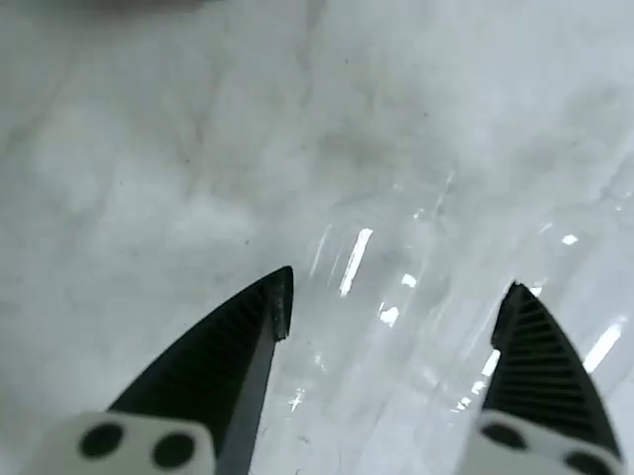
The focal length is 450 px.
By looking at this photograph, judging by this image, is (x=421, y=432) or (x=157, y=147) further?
(x=421, y=432)

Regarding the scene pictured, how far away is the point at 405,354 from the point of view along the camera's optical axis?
156 millimetres

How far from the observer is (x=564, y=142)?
128 millimetres

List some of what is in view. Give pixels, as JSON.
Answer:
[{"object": "clear bottle", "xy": [416, 337]}]

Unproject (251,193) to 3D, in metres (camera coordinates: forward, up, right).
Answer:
(0.134, 0.013, -0.022)

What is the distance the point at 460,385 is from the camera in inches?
6.35

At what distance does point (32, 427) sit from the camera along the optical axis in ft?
0.560

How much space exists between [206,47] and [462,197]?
0.274 ft

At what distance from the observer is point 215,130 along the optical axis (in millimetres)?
127

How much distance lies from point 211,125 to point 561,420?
10.9 centimetres

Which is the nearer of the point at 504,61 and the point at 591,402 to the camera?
the point at 591,402

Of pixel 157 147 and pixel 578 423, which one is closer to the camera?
pixel 578 423

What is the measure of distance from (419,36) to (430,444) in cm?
14.4

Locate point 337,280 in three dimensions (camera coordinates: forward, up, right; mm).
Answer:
(145, -14, 4)

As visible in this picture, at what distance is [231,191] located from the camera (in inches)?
5.27

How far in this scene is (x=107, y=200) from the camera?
0.135 m

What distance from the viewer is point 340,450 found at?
0.173 m

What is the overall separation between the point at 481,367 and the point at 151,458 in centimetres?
12.2
